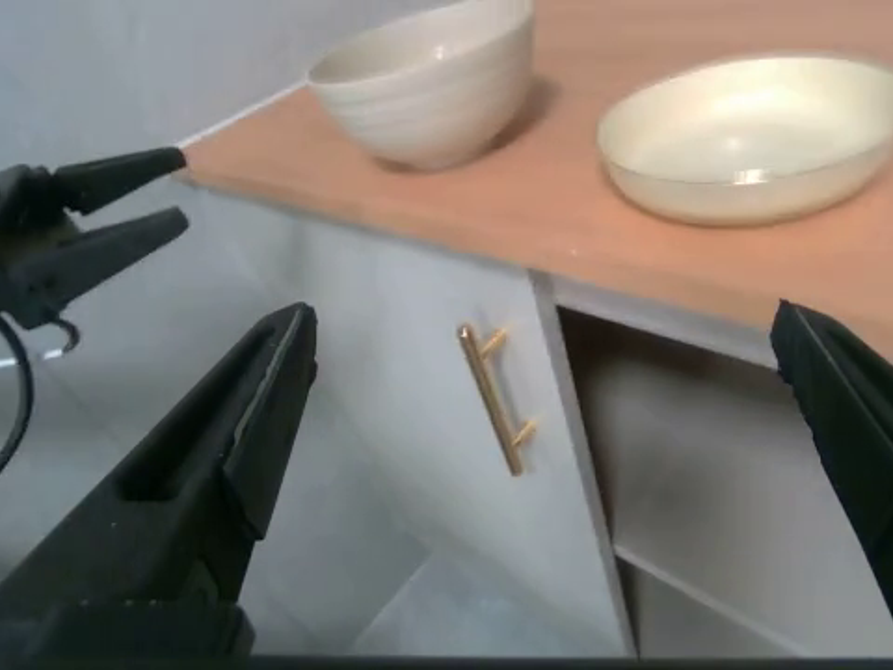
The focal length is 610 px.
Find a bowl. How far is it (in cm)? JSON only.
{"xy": [421, 84], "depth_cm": 32.7}
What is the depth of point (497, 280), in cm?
35.5
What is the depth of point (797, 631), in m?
0.466
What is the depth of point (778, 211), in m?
0.251
